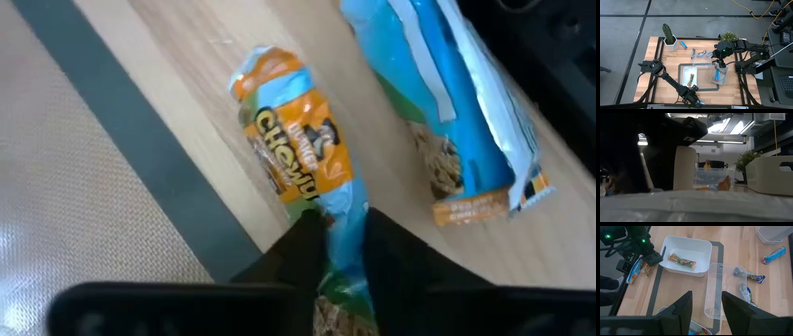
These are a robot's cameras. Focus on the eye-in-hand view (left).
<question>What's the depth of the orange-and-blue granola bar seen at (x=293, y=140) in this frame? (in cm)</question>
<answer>9.1</answer>
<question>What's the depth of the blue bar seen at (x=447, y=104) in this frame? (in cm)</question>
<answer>7.9</answer>
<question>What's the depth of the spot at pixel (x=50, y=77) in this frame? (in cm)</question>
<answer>13.3</answer>
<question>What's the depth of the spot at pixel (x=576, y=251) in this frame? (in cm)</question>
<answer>9.6</answer>
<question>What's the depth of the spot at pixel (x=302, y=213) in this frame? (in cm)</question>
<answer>9.9</answer>
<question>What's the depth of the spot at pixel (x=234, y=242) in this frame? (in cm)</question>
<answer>11.9</answer>
